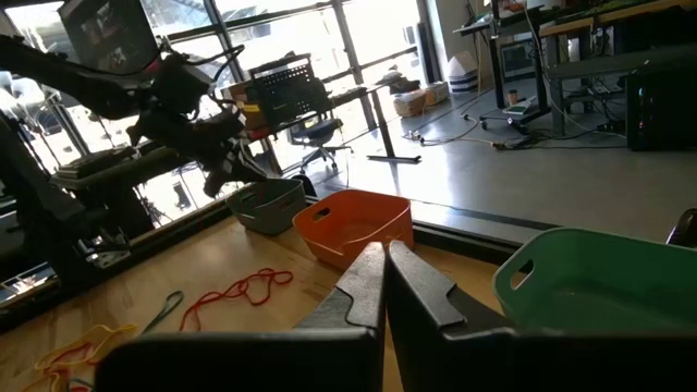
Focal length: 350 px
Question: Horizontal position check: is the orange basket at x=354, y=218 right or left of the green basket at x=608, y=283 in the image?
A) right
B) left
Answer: B

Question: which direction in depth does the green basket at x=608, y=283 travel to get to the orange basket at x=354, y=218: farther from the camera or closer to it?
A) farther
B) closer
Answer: A

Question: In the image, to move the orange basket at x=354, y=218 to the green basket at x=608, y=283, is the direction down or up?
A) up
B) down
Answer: B

